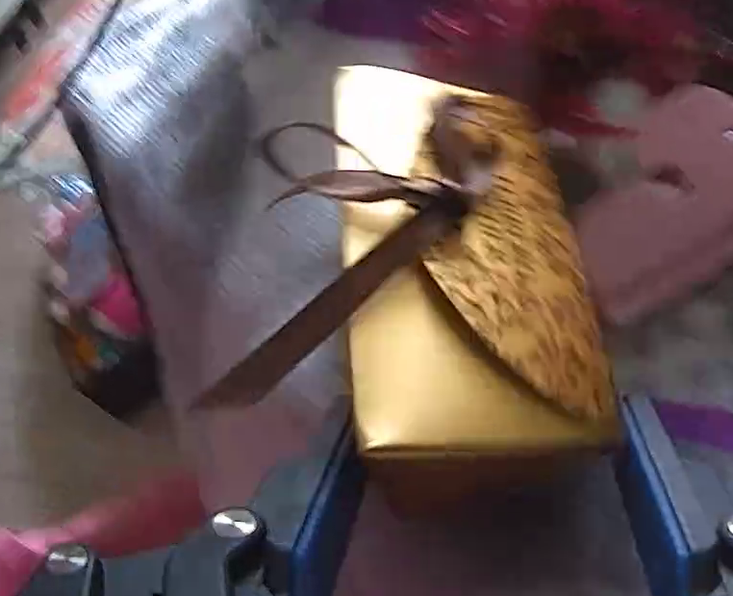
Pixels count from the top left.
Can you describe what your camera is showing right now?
A shiny package tied with a brown ribbon sits between my blue gripper jaws, with a silvery item, something pink and other blurred clutter around it.
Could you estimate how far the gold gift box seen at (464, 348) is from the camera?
104 mm
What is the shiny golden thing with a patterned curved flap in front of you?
A gold gift box
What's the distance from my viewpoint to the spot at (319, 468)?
94 mm
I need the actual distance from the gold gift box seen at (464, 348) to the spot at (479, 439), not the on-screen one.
17 mm
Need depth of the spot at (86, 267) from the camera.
754 mm
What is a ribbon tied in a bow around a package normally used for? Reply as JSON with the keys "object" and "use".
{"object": "ribbon", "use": "decorating a package and holding it closed"}
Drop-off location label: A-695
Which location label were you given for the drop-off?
The drop-off location label is A-695.
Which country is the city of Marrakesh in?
Marrakesh is in Morocco.
